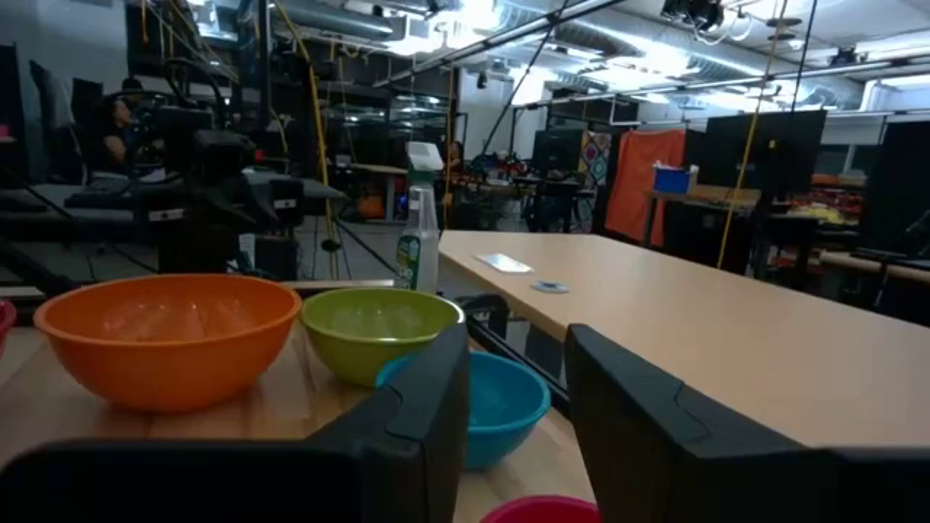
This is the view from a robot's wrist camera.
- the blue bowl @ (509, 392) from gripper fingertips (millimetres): 364
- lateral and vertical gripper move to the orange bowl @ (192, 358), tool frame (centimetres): left: 23.9; down: 15.2
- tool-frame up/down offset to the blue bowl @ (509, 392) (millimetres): down: 221
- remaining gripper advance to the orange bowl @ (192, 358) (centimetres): 23.7
